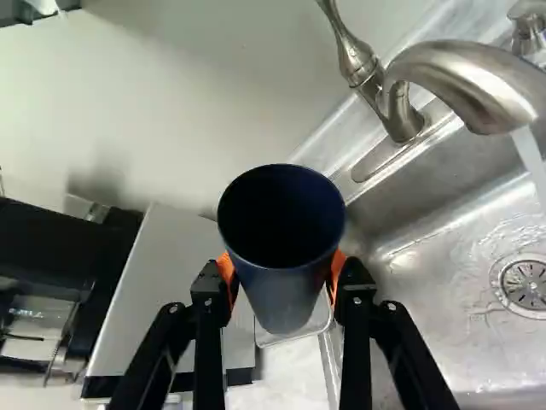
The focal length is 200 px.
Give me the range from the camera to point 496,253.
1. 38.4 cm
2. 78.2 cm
1
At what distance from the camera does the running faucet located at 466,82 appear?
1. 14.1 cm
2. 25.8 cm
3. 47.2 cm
1
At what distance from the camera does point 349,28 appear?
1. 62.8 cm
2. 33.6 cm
2
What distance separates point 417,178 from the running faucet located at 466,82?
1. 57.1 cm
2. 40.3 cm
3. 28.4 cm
3
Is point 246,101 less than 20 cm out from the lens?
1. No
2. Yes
1
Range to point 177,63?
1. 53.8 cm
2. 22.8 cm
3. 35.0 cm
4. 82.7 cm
3
